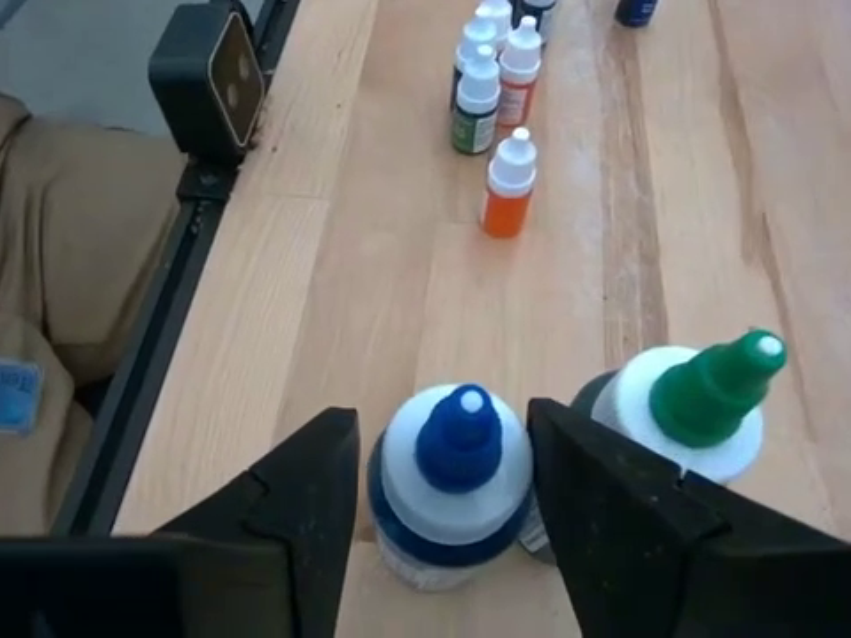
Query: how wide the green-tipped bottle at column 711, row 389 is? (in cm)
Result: 1.3
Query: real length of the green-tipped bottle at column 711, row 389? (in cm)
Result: 2.4
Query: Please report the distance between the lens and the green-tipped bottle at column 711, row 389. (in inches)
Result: 3.5
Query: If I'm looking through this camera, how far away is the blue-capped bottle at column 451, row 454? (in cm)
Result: 9.2
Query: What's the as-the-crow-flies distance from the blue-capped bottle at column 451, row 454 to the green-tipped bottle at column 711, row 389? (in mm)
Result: 42
